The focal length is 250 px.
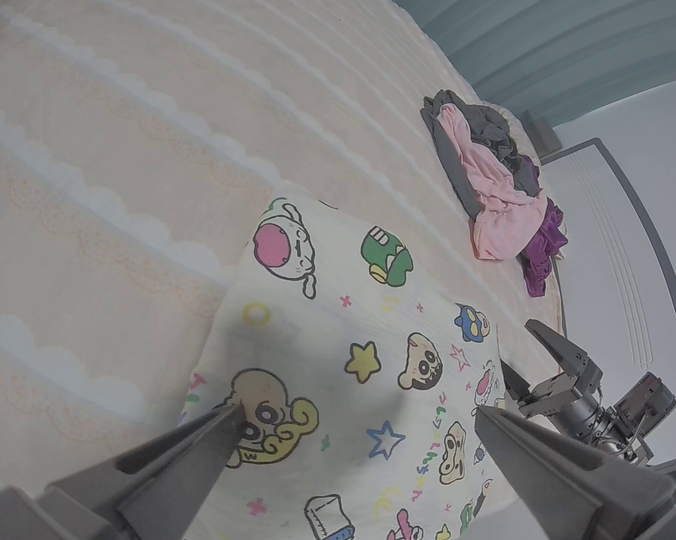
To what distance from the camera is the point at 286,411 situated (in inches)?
3.93

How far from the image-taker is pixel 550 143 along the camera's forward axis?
103.7cm

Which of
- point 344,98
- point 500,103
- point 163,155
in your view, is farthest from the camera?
point 500,103

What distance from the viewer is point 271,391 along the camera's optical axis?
100 mm

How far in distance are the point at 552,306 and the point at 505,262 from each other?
500 millimetres

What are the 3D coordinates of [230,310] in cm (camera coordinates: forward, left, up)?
(10.5, 4.7, -1.7)

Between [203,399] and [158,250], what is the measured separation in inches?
2.98

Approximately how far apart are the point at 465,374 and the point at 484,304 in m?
0.174

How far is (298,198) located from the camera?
0.498 feet

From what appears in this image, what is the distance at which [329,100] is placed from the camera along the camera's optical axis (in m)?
0.229

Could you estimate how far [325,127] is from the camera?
0.702 feet

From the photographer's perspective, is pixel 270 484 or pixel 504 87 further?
pixel 504 87

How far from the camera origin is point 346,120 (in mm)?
235

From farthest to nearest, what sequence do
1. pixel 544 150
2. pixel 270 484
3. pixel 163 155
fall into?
pixel 544 150 > pixel 163 155 > pixel 270 484

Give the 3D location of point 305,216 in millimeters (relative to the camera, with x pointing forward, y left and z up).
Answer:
(145, 19, 31)

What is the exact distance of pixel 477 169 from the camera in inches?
14.00

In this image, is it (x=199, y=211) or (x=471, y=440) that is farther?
(x=471, y=440)

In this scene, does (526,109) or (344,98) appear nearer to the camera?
(344,98)

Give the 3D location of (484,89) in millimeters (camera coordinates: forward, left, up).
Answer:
(1147, -818, 1070)

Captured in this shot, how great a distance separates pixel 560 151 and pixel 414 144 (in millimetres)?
1373

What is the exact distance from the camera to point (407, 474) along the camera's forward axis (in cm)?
11.8

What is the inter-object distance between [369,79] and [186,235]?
1.048 ft

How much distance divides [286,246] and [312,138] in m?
0.119
